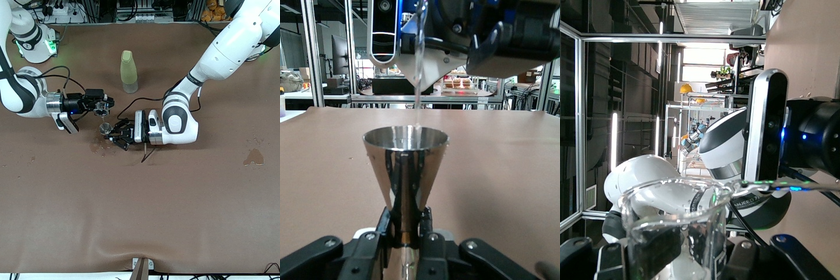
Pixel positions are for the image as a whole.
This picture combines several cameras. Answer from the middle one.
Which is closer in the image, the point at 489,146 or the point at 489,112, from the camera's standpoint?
the point at 489,146

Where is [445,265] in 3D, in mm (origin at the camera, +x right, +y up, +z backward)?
(10, -50, -89)

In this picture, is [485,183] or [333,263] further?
[485,183]

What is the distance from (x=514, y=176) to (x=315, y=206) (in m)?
0.378

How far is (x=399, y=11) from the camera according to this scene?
223 millimetres

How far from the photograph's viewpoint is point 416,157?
0.101 metres

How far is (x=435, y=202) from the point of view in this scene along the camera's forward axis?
0.372 m

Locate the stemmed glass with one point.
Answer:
(405, 169)

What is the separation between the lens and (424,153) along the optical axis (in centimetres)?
10.2

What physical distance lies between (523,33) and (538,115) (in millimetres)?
1069

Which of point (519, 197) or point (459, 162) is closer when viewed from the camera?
point (519, 197)

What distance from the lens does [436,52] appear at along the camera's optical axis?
0.827 feet

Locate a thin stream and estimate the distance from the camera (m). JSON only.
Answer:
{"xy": [417, 87], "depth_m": 0.223}

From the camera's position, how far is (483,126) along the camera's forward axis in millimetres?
856

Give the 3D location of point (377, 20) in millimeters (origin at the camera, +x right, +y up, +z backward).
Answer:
(-42, 118, -224)

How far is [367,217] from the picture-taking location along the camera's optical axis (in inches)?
12.96

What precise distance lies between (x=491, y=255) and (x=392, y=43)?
206 millimetres

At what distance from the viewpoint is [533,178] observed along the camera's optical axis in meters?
0.454

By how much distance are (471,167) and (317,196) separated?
1.030 ft
